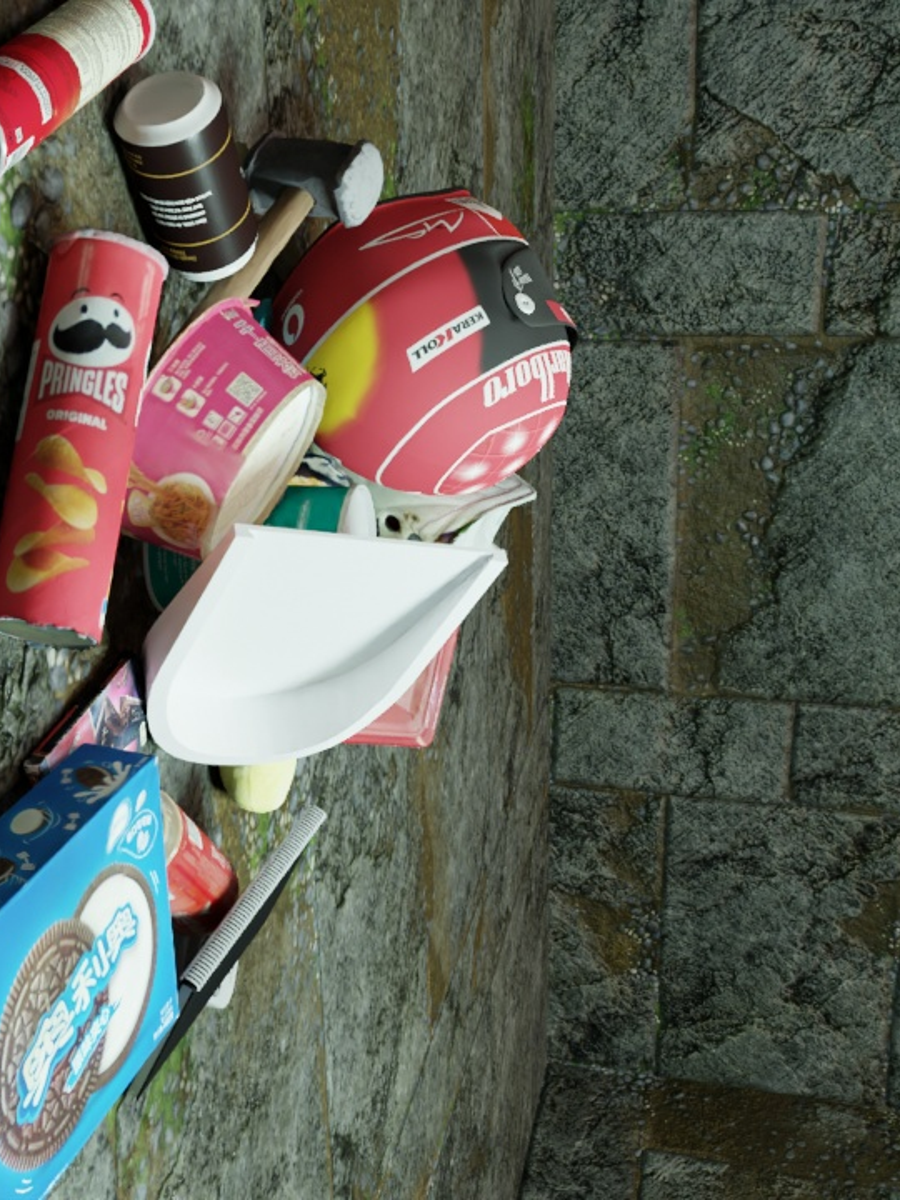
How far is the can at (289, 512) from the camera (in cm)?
110.0
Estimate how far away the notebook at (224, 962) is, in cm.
113.0
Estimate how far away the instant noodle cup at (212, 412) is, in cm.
99.2
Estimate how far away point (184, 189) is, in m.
0.985
